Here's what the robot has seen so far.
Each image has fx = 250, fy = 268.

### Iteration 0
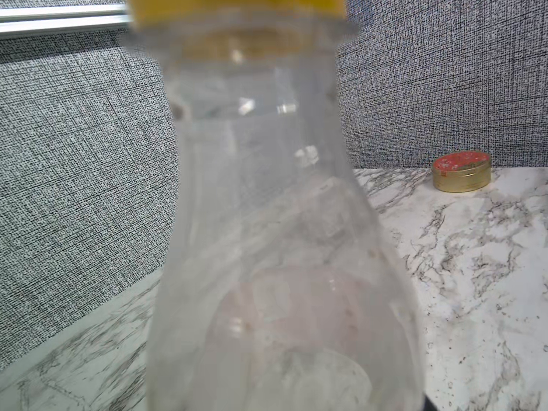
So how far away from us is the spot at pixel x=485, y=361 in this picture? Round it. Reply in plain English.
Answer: The spot at pixel x=485, y=361 appears at a camera distance of 19 cm.

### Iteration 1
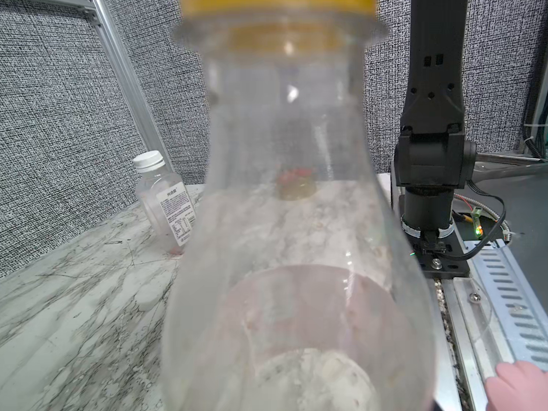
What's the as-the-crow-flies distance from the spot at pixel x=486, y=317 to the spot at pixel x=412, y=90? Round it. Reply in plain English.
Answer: The 3D distance between the spot at pixel x=486, y=317 and the spot at pixel x=412, y=90 comes to 23 cm.
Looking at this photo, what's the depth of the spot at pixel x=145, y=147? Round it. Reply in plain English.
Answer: The estimated depth of the spot at pixel x=145, y=147 from the camera is 80 cm.
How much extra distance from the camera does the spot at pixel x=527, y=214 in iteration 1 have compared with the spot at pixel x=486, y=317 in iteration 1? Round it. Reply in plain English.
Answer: The front-to-back separation from the spot at pixel x=486, y=317 in iteration 1 back to the spot at pixel x=527, y=214 in iteration 1 is 10 cm.
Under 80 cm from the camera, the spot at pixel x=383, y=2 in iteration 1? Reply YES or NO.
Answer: YES
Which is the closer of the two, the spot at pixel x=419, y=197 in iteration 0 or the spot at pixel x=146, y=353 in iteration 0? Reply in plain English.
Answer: For the spot at pixel x=419, y=197 in iteration 0 versus the spot at pixel x=146, y=353 in iteration 0, closer to the camera is the spot at pixel x=146, y=353 in iteration 0.
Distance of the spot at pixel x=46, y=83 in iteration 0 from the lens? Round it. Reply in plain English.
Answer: Seen from the camera, the spot at pixel x=46, y=83 in iteration 0 lies at a depth of 52 cm.
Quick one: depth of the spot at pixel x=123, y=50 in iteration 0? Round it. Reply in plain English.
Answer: Looking through the camera, the spot at pixel x=123, y=50 in iteration 0 is about 57 cm away.
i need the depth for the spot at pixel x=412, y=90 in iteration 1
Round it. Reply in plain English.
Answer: The camera sees the spot at pixel x=412, y=90 in iteration 1 at a depth of 25 cm.
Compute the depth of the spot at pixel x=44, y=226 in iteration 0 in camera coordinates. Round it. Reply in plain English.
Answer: From the lens, the spot at pixel x=44, y=226 in iteration 0 is about 55 cm away.
